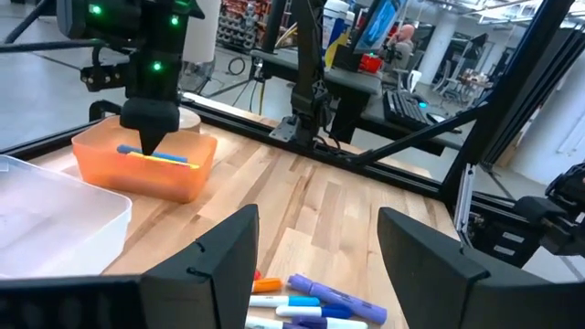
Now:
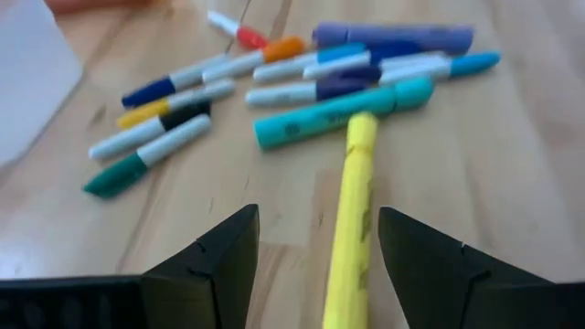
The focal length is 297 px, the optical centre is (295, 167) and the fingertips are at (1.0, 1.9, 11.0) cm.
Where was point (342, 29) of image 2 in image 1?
[308, 283]
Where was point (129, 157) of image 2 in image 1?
out of view
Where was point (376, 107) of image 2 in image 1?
out of view
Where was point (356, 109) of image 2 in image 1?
out of view
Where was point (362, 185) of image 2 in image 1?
out of view
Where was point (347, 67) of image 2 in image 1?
[305, 315]
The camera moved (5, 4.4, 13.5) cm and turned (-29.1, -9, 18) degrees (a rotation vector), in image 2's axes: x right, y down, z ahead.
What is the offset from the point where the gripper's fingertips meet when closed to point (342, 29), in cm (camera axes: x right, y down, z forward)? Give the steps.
In image 1: (308, 283)
Lens distortion: small
Without the rotation = (308, 283) rotated by (29.1, 9, -18) degrees = (365, 113)
Shift in y = 113 - 29 = 84 px
Pixels from centre = 113 - 167 = -54 px
Depth = (focal length * move down - pixels from centre * move ahead) / shift = (297 * 4.4 - (-54) * 13.5) / 84 = (1306.8 - (-729)) / 84 = 2035.8 / 84 = 24.2 cm
Right of the camera = (x - centre x) * depth / focal length = (342 - 295) * 24.2 / 297 = 3.8 cm
Down from the camera = (y - centre y) * depth / focal length = (29 - 167) * 24.2 / 297 = -11.2 cm
Offset = (right, down, depth) - fingertips = (3.8, -11.2, 24.2) - (1.0, 1.9, 11.0) = (2.8, -13.1, 13.2) cm
Would the fingertips close on that exact spot? no
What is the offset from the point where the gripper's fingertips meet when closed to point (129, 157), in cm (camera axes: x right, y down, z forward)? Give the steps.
In image 1: out of view, so can't triangulate
Depth: about 18.4 cm
Right of the camera = (x - centre x) * depth / focal length = (129 - 295) * 18.4 / 297 = -10.3 cm
Down from the camera = (y - centre y) * depth / focal length = (157 - 167) * 18.4 / 297 = -0.6 cm
Offset = (right, down, depth) - fingertips = (-10.3, -0.6, 18.4) - (1.0, 1.9, 11.0) = (-11.3, -2.5, 7.4) cm
Would the fingertips close on that exact spot? no
